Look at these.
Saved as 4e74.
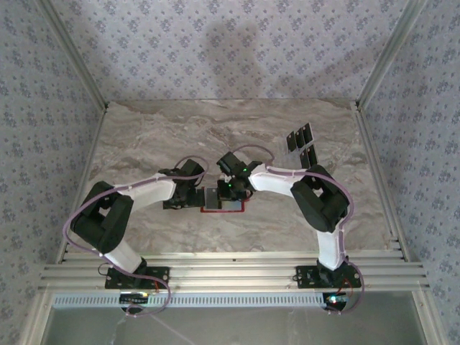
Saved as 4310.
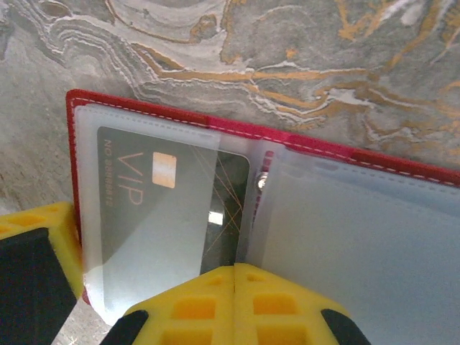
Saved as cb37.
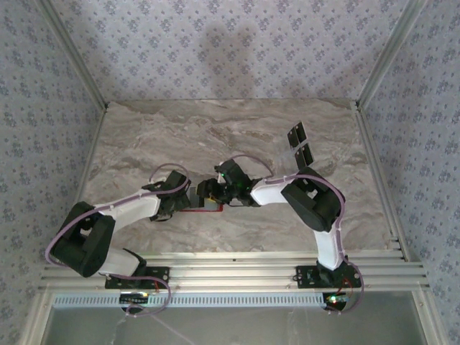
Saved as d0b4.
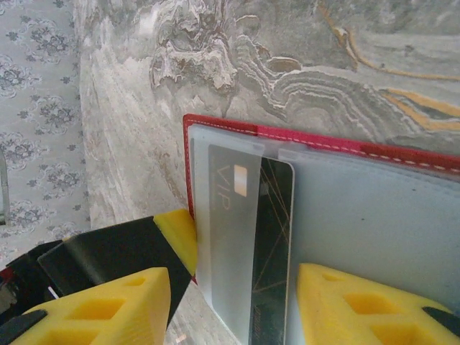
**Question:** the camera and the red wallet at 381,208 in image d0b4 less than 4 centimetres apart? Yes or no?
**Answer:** no

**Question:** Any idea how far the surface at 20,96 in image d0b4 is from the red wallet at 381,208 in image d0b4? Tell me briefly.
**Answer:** 53.8 centimetres

